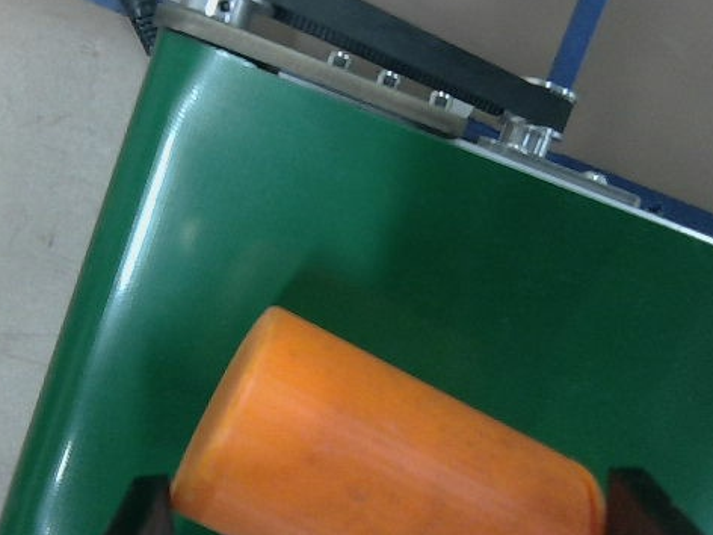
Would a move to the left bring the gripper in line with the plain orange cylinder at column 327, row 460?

yes

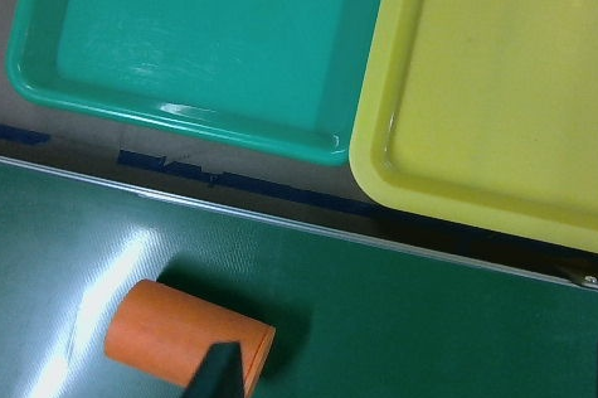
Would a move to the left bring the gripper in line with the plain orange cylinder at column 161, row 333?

yes

